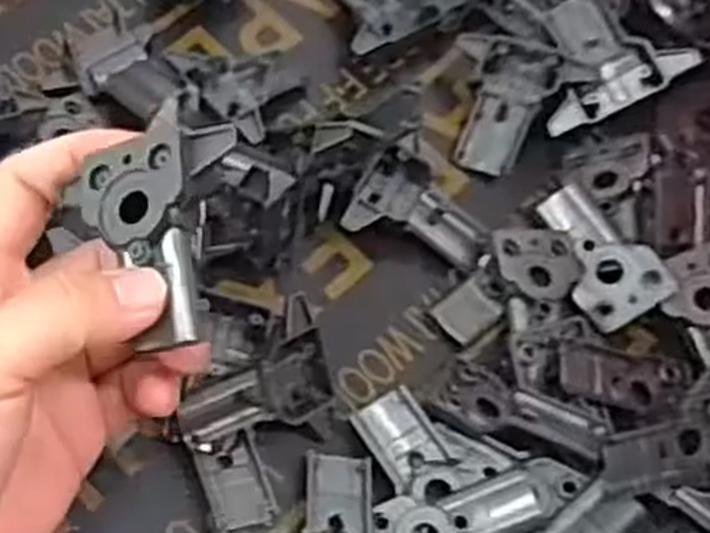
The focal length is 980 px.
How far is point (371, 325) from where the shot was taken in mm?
414

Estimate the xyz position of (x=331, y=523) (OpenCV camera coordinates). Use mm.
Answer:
(-10, 94, 363)

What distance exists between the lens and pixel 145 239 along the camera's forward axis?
26.9cm

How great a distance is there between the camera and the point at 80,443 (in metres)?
0.298

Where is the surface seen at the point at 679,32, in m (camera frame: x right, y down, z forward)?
(0.132, -0.100, 0.498)

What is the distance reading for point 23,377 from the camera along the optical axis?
9.44 inches

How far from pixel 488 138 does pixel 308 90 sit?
79mm

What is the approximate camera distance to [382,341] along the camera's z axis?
1.351 feet

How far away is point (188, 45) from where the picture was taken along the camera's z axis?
44.8 centimetres

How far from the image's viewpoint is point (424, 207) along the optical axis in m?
0.433

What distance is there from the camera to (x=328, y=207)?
0.418 m

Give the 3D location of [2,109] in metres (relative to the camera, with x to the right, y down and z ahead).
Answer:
(-0.146, -0.066, 0.392)

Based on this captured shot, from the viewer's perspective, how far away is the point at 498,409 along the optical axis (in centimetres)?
40.2
